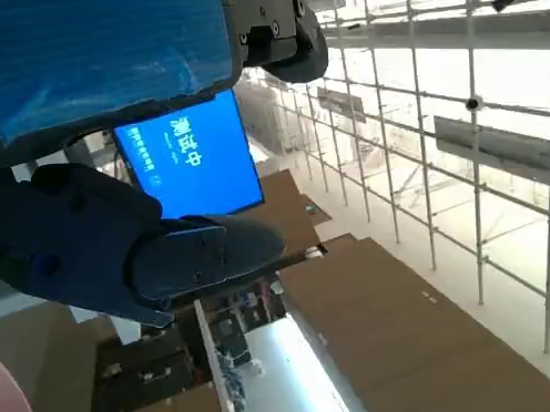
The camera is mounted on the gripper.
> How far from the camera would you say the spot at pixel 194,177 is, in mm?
1273 mm
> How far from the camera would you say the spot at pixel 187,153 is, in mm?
1236 mm
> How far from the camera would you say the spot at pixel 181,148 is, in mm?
1224 mm
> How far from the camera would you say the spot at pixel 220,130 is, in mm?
1245 mm
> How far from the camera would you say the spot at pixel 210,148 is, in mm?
1257 mm
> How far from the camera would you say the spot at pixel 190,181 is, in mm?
1273 mm
